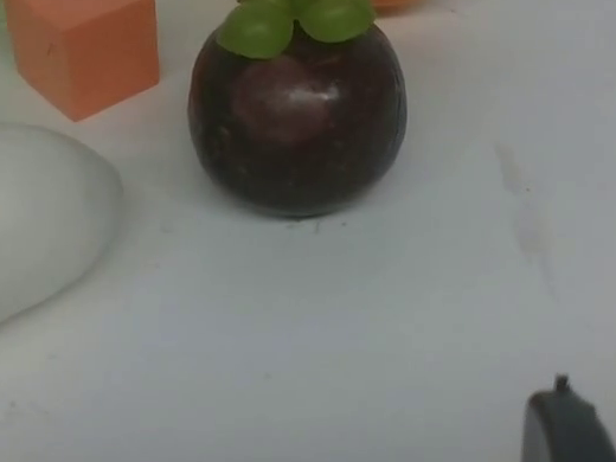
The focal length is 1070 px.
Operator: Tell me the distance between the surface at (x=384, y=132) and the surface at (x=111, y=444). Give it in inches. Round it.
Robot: 4 inches.
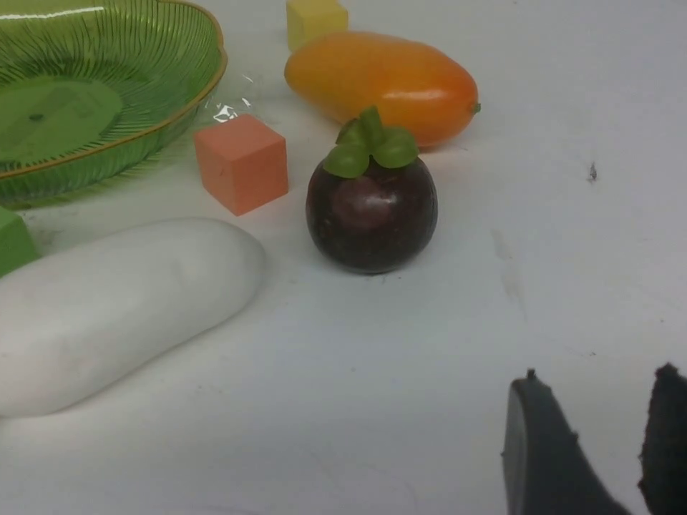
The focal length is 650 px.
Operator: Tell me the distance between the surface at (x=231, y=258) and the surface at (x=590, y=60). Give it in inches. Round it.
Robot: 14 inches.
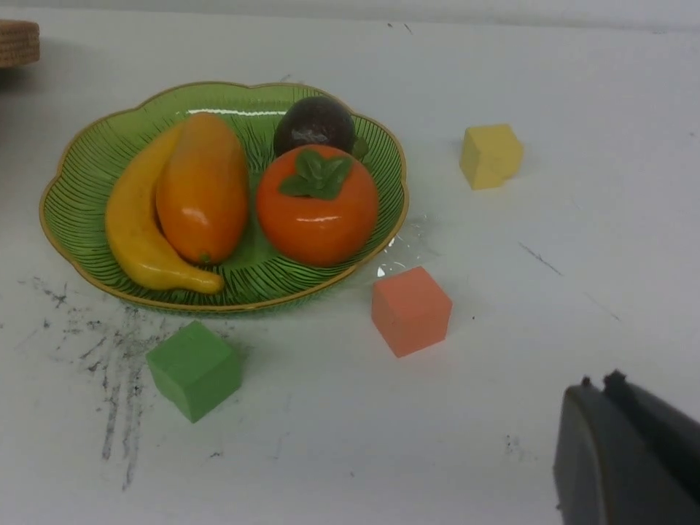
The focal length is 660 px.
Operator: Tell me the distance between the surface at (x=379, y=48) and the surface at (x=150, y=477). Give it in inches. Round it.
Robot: 20 inches.
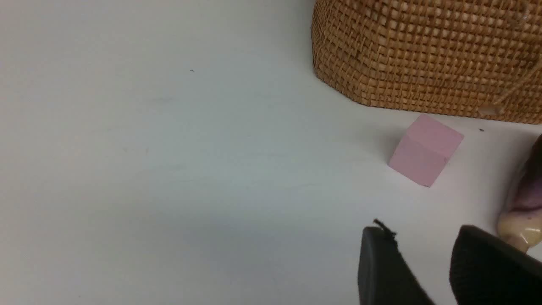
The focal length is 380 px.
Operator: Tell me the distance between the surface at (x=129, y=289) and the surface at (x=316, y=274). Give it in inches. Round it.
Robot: 4 inches.
